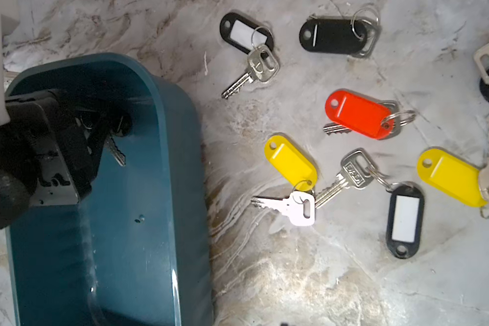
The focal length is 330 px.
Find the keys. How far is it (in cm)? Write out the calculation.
Location: (359, 114)
Edge pixels: (325, 110), (411, 120)
Size in pixels = √((411 − 325)² + (120 − 110)²) = 87 px
Actual size ≈ 5.9 cm
Distance from the camera = focal length × actual size ÷ size in pixels = 330 × 5.9 ÷ 87 = 22.4 cm
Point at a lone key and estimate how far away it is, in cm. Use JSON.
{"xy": [117, 155], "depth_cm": 30.4}
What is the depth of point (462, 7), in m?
0.210
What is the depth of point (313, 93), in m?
0.245
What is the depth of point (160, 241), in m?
0.297
